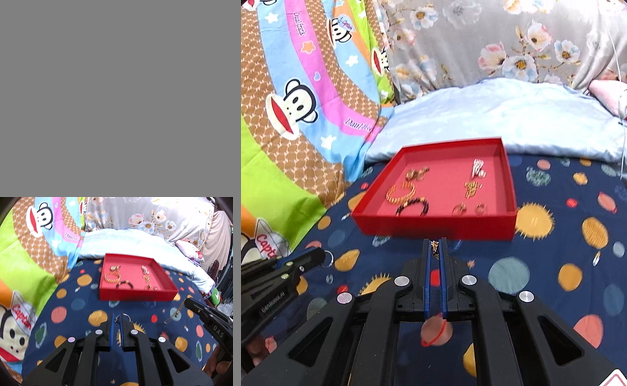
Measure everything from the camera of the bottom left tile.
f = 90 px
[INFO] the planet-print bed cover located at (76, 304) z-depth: 22.8 centimetres
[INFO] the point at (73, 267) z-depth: 36.9 centimetres
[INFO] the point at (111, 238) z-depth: 65.5 centimetres
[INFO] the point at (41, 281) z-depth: 20.0 centimetres
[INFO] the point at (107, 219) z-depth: 84.6 centimetres
